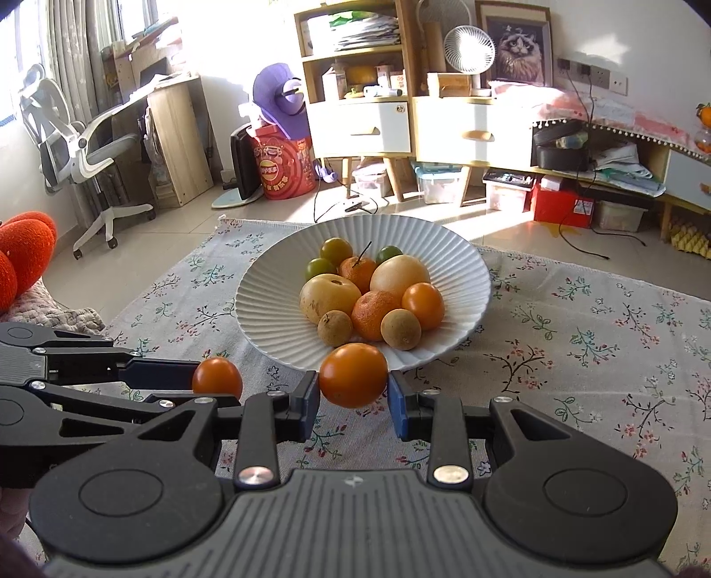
Of the spot at [141, 102] and the spot at [277, 224], the shallower in depth is the spot at [277, 224].
The spot at [377, 238] lies at roughly 0.332 meters from the camera.
Measured from the camera, the spot at [404, 79] is 0.897 meters away.
The direct distance between the spot at [141, 102] and the spot at [377, 238] works out to 1.782 meters.
The camera is separated from the spot at [229, 158] by 1.638 meters.
The image puts the spot at [429, 259] at a depth of 0.301 meters.
The 3D distance between the spot at [229, 158] and the spot at [277, 224] comes to 1.513 meters.
The distance between the lens and the spot at [583, 297] is 0.266 meters.
